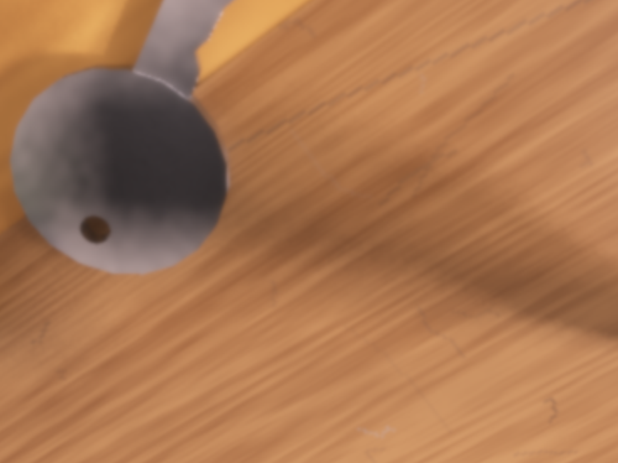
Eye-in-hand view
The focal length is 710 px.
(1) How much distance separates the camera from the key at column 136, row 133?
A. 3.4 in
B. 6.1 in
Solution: A
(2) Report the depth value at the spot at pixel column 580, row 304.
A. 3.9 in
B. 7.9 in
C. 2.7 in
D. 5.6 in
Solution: A
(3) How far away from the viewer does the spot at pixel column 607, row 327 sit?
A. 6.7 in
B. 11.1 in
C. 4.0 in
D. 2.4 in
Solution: C
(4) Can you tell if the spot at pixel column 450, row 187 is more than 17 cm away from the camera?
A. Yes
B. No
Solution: B
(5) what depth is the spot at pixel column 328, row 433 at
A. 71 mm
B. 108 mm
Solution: B
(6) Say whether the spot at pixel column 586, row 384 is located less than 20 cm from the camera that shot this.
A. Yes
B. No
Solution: A
